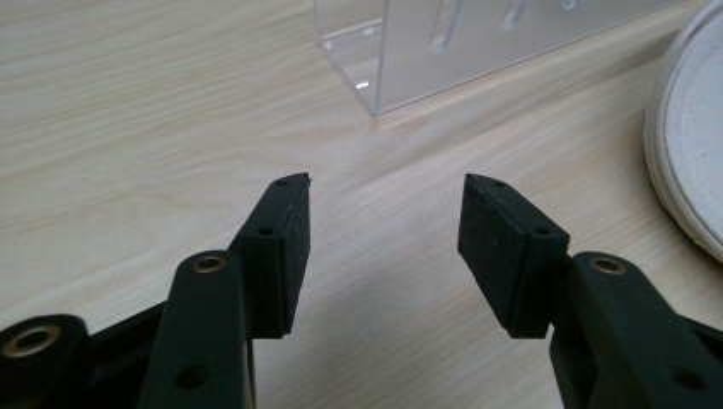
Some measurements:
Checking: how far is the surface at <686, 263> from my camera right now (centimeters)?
14.3 centimeters
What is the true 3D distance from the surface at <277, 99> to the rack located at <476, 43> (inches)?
3.8 inches
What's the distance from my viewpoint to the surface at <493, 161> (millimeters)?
166 millimeters
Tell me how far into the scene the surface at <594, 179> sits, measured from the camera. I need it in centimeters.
16.3 centimeters
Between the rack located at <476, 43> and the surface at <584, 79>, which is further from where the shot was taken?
the surface at <584, 79>
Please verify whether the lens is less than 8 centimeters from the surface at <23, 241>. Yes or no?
no
